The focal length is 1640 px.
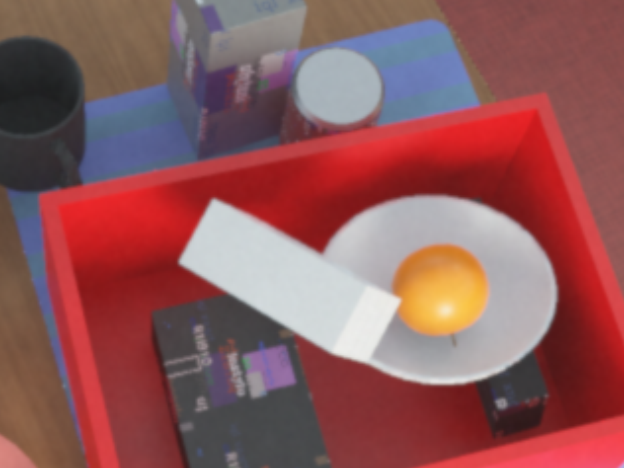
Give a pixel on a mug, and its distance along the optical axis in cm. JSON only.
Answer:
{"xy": [28, 103], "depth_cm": 135.0}

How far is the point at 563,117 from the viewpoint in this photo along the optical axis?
7.714ft

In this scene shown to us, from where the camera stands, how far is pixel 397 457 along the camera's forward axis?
126.7cm

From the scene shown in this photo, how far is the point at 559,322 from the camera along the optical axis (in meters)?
1.263

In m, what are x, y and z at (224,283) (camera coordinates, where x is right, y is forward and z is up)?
(-0.059, 1.105, -0.033)

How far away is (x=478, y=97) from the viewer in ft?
4.620

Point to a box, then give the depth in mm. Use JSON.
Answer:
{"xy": [234, 42], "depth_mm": 1186}

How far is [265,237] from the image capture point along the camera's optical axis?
110.0cm

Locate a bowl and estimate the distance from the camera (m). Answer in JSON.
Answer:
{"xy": [508, 285], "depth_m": 1.214}

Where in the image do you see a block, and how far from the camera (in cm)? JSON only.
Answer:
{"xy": [289, 281], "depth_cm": 108.9}

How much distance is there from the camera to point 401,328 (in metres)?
1.195

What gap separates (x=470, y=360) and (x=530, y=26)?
1.311m

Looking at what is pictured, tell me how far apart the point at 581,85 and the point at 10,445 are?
137.9cm

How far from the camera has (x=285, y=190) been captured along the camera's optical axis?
122.3cm

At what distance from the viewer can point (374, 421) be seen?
50.24 inches

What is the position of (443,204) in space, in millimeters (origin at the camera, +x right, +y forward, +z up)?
(99, 1236, 22)
